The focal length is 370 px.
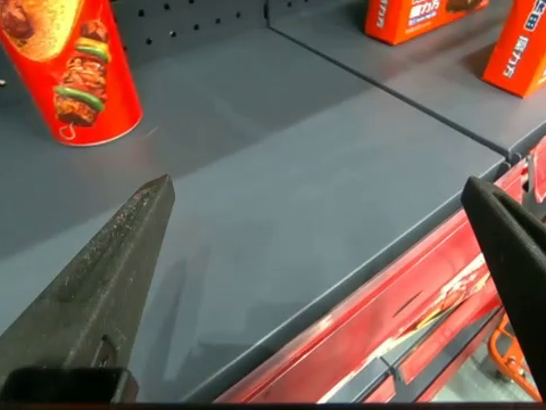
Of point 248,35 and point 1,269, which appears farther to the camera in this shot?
point 248,35

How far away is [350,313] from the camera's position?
18.1cm

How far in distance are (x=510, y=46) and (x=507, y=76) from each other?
0.023m

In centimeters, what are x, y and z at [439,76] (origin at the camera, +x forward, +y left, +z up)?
(31.6, -14.4, 11.0)

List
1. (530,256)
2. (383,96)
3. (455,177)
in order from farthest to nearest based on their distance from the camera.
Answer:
(383,96), (455,177), (530,256)

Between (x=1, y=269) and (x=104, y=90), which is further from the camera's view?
(x=104, y=90)

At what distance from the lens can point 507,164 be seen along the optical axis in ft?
0.807

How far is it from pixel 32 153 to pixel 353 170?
0.712 ft

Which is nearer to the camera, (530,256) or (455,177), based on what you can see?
(530,256)

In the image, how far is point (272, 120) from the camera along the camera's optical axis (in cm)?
28.0

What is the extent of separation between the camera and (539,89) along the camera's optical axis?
300 mm

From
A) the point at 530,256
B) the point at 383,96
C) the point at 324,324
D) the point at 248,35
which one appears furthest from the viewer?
the point at 248,35

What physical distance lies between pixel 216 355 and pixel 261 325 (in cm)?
2.4

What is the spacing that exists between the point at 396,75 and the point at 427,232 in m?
0.164

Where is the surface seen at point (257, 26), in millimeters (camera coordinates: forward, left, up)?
(387, 15, 183)

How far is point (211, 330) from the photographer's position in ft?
0.567

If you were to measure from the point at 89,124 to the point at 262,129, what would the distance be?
0.117 metres

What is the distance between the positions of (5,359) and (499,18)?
494 millimetres

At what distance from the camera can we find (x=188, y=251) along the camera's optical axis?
203mm

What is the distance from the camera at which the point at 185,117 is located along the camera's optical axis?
285mm

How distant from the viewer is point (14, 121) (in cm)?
28.6

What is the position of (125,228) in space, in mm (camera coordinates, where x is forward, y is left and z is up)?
(100, 38, -6)

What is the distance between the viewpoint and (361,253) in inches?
7.82
